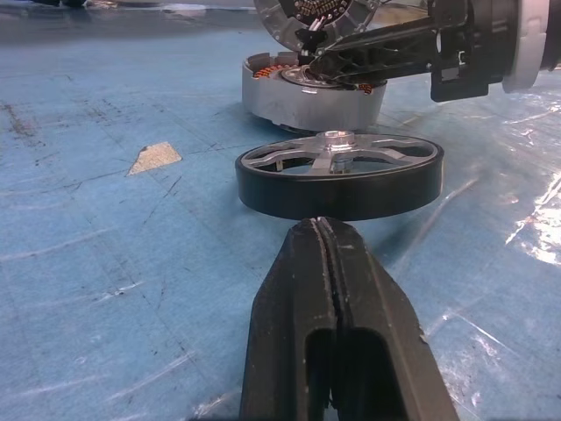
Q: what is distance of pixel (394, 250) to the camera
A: about 5 inches
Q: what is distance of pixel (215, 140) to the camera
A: about 8 inches
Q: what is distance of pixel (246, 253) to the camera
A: about 5 inches
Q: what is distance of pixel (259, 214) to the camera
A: about 6 inches
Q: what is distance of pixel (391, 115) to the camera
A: about 10 inches
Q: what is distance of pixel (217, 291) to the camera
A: about 4 inches
